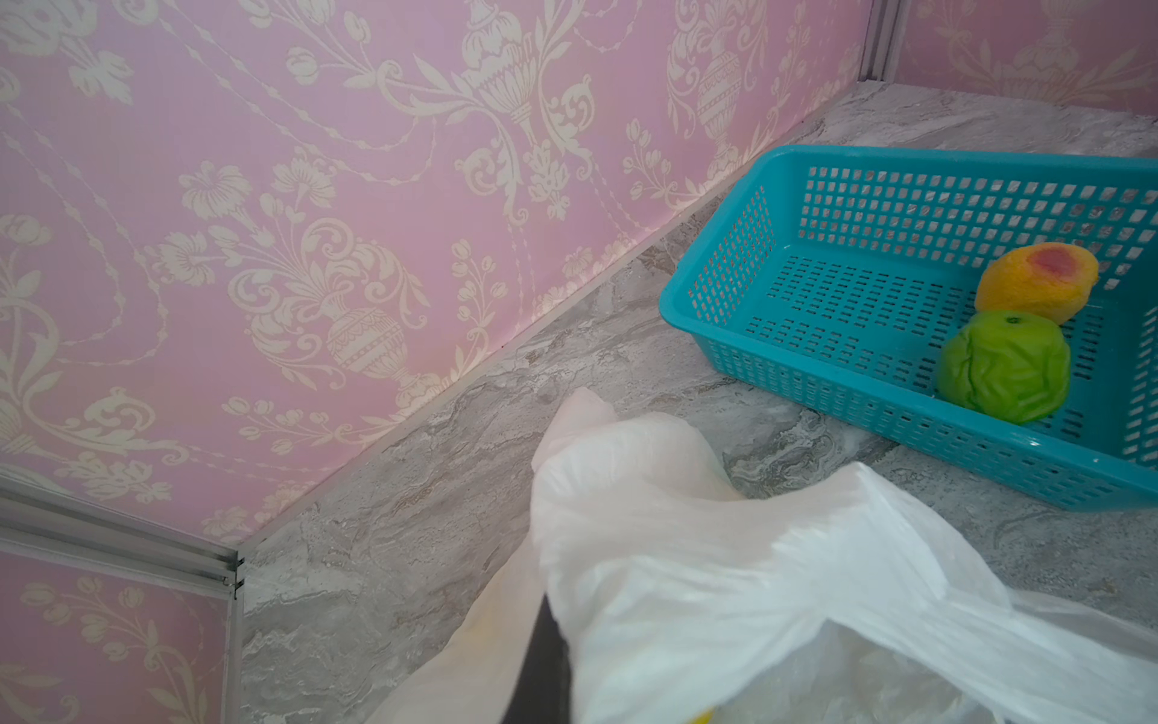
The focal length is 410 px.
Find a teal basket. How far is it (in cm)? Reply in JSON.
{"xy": [822, 285], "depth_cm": 47.1}
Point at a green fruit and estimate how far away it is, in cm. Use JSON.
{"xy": [1003, 373], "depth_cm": 30.6}
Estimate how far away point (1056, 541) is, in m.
0.280
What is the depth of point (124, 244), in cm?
33.9
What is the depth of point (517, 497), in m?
0.433
